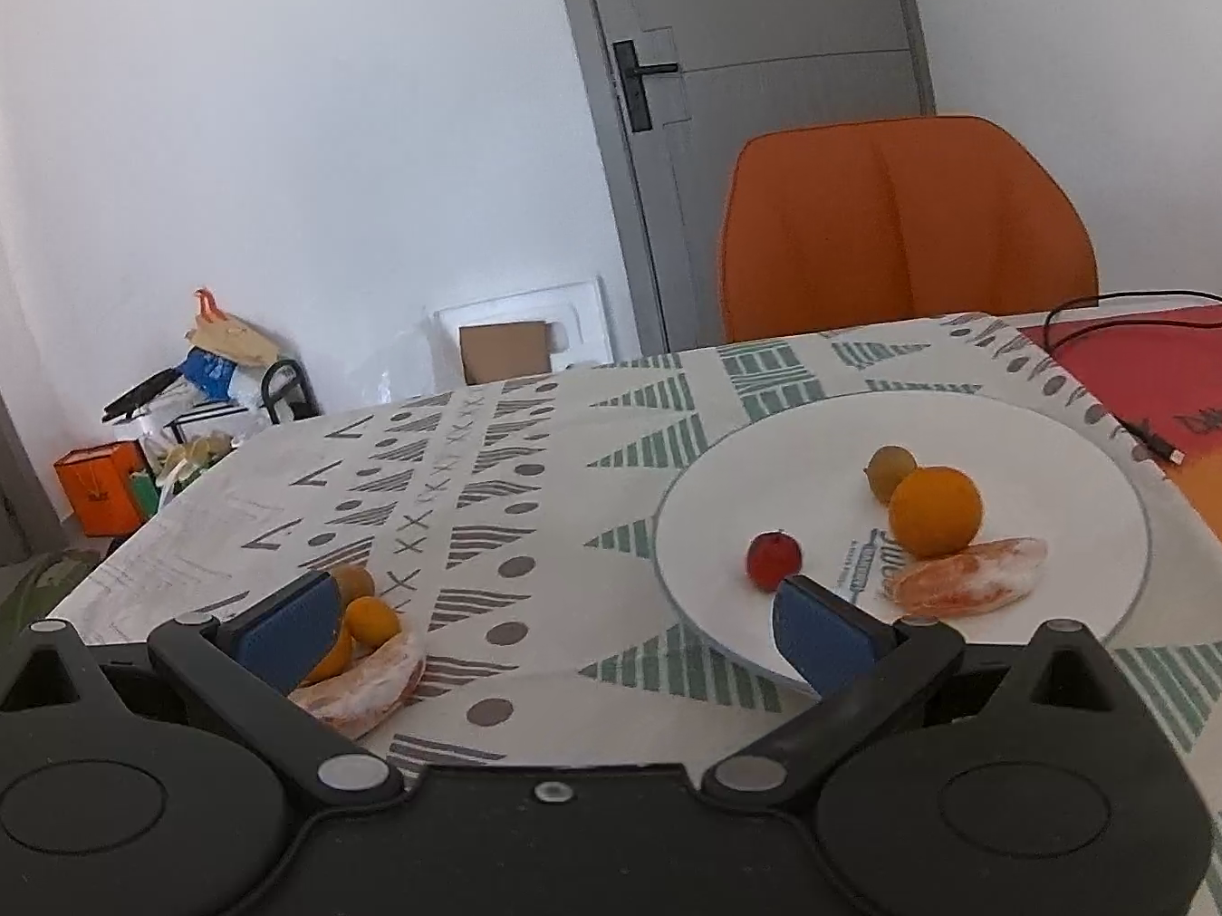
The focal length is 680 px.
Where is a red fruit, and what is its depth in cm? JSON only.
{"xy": [775, 559], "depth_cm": 25.9}
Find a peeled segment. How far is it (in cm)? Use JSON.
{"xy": [970, 589], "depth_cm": 20.8}
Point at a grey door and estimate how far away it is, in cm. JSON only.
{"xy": [753, 72], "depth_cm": 145.2}
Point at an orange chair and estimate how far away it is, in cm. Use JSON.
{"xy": [907, 226], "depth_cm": 71.0}
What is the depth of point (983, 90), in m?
1.124
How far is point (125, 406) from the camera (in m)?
1.815
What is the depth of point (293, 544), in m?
0.390
